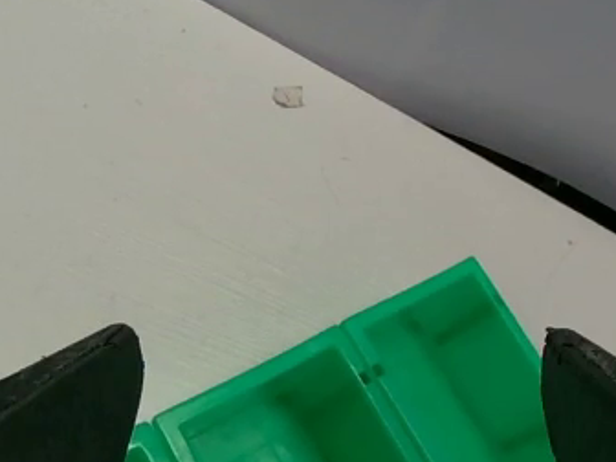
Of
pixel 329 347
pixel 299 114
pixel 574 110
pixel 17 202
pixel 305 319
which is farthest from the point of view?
pixel 574 110

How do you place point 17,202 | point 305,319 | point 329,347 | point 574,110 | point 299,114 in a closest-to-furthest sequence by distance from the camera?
point 329,347
point 17,202
point 305,319
point 299,114
point 574,110

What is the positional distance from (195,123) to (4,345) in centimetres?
21.2

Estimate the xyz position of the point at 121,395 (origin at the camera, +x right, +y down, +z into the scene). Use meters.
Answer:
(-0.036, 0.032, 0.141)

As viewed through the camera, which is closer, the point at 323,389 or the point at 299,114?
the point at 323,389

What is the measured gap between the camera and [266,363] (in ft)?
1.257

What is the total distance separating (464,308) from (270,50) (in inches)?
10.92

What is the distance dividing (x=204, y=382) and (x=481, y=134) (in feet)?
1.239

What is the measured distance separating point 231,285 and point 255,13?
0.258 m

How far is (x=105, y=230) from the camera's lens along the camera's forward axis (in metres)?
0.474

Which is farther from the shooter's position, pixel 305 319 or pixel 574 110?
pixel 574 110

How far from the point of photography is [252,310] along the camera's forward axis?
0.485m

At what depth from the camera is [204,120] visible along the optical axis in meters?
0.549

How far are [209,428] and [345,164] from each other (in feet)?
0.822

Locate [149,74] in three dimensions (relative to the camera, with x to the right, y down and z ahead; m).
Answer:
(-0.117, -0.116, 0.550)

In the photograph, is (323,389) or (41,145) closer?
(323,389)

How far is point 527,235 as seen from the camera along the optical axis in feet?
2.050

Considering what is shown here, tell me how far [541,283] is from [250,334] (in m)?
0.272

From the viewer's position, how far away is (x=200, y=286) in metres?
0.479

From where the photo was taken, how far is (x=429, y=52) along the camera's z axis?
0.620m

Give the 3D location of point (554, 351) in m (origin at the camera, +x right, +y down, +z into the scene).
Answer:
(0.048, 0.023, 0.135)

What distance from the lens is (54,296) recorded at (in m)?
0.440

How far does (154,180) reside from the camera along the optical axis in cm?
50.6
